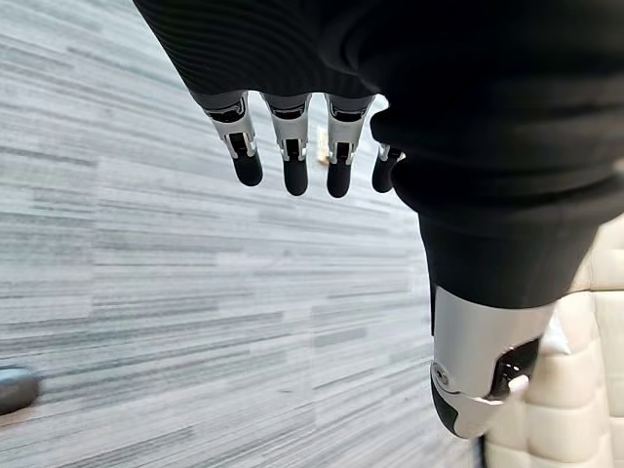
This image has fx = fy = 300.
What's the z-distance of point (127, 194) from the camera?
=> about 54.7 cm
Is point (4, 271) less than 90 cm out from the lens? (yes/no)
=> yes
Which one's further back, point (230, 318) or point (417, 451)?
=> point (417, 451)
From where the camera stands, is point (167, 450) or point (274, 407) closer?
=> point (167, 450)
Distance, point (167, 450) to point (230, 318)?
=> about 25.4 cm
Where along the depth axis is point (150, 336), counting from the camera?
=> about 54.6 cm
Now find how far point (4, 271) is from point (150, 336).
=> about 22.7 cm
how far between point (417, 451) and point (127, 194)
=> about 112.9 cm
